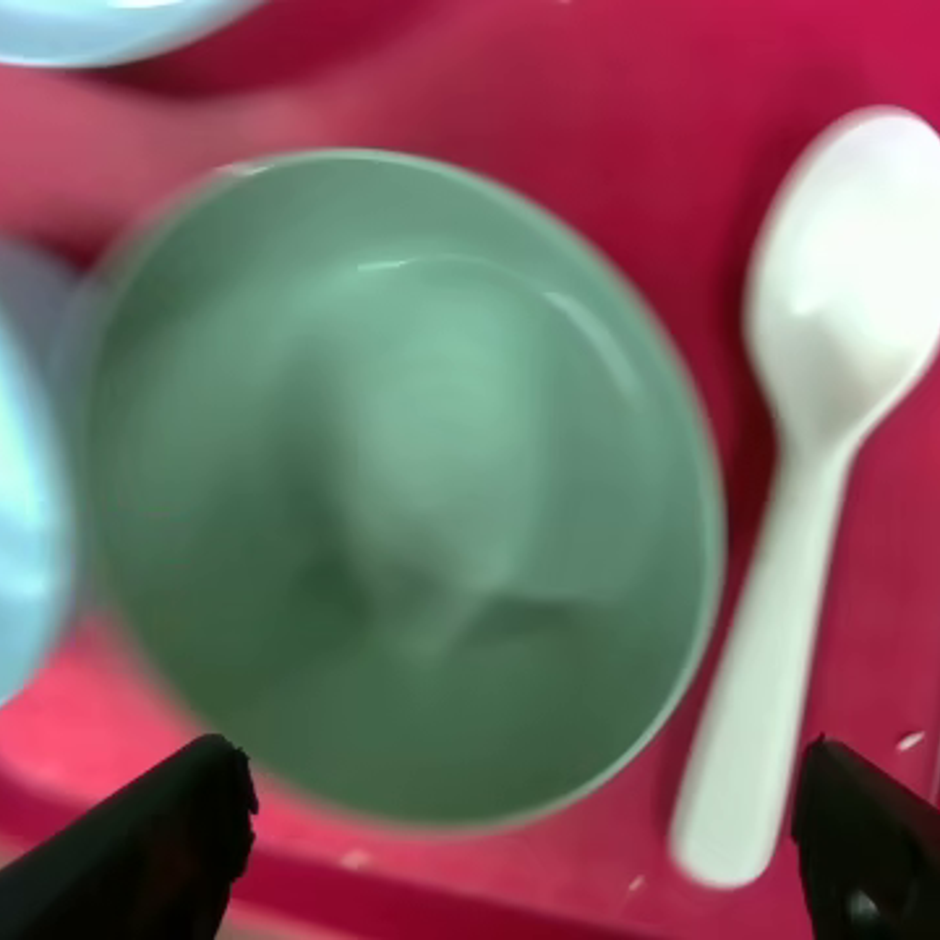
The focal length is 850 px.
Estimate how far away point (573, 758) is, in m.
0.147
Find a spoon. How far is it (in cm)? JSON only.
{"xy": [857, 246], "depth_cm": 14.4}
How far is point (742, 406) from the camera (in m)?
0.166
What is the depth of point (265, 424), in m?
0.180
